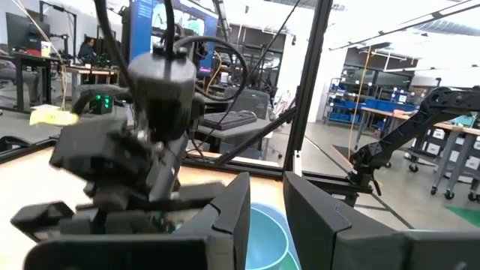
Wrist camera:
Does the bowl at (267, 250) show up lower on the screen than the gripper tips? Yes.
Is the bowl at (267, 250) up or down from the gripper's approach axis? Down.
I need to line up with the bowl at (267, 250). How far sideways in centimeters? 2.5 cm to the right.
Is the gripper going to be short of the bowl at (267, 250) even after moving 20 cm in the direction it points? no
